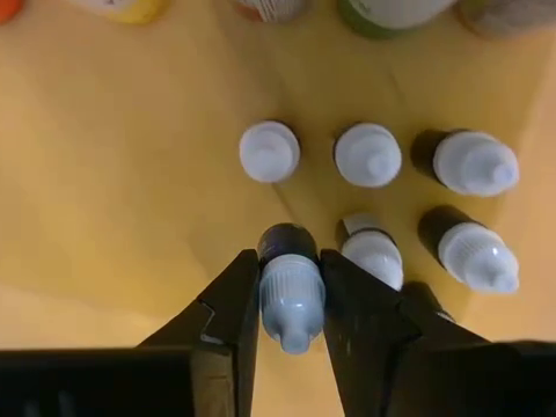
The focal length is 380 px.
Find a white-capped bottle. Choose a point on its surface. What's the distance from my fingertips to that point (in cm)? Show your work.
Where the fingertips would meet: pixel (296, 273), depth ≈ 10.9 cm
White-capped bottle: pixel (472, 253), depth ≈ 10.4 cm
Forward = object depth - fingertip depth = 10.4 - 10.9 = -0.5 cm
Right of the fingertips ≈ 4.9 cm
Down from the fingertips ≈ -0.6 cm
Straight-line distance = √(forward² + right² + down²) = √((-0.5)² + 4.9² + (-0.6)²) = 5.0 cm
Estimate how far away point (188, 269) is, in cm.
16.1
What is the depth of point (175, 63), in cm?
13.9
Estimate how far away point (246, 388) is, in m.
0.07
